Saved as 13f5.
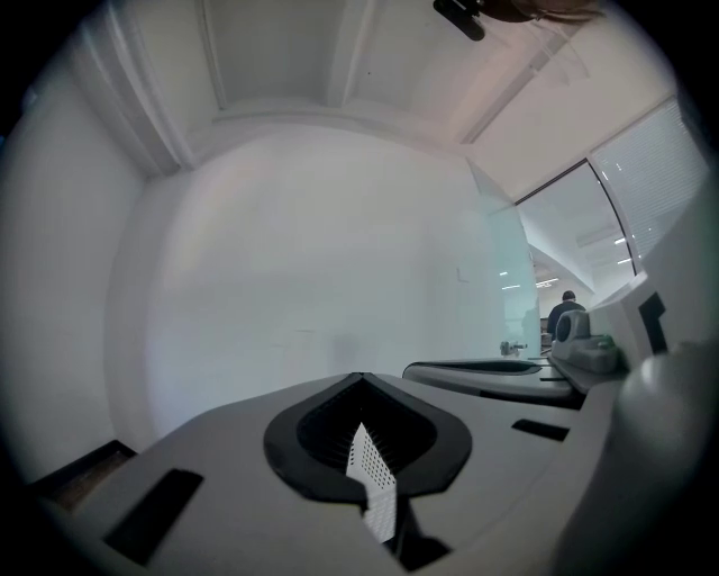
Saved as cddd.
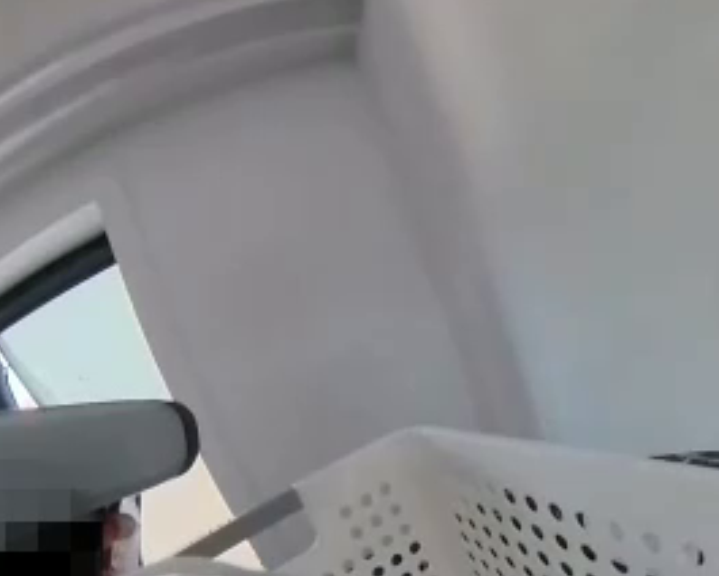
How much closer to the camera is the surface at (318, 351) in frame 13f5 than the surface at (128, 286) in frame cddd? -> 76.1 cm
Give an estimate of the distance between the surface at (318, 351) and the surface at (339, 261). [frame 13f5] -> 42.8 cm
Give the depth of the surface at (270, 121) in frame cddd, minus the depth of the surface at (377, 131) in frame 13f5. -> 49.4 cm
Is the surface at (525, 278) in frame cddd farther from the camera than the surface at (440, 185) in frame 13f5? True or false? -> false
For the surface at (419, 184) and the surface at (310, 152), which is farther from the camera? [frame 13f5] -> the surface at (419, 184)
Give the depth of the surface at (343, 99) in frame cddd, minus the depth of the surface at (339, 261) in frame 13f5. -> 79.0 cm
